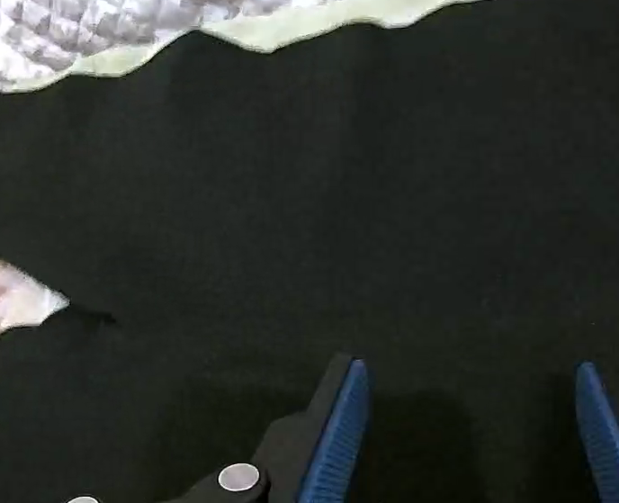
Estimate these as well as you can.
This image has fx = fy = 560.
- How far does the camera sit from the spot at (158, 456)?
- 163mm
- What depth does the camera see the spot at (381, 347) at?
- 155mm
- is the spot at (58, 43) nearer to camera compared to the spot at (70, 228)
- no
- What's the length of the vector from the spot at (147, 21) to the spot at (70, 228)?
- 240mm
